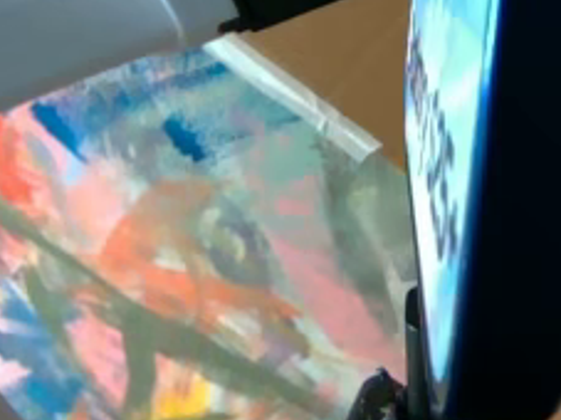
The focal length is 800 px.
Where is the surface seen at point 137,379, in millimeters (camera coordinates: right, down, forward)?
(-205, 249, 1273)

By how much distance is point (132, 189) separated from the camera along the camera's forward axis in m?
1.03

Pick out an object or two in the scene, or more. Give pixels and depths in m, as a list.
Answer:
- phone [535, 48]: 0.045 m

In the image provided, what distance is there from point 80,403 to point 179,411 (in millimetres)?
166

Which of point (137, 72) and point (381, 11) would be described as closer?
point (381, 11)

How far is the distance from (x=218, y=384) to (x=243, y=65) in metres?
0.54

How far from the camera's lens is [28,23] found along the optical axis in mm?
219

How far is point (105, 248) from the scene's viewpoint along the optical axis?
111.6cm

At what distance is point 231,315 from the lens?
1128 mm

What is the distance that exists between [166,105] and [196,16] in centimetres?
74.1

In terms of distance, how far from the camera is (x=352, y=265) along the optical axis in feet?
3.30

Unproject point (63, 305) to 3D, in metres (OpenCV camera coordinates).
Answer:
(-0.299, 0.131, 1.214)

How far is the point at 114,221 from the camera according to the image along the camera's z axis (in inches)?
42.39

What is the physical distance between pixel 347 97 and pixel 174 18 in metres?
0.65

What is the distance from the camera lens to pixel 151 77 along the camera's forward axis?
919 mm

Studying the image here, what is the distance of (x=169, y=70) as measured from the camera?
0.91 metres

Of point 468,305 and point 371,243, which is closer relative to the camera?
point 468,305

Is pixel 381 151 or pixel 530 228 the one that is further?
pixel 381 151
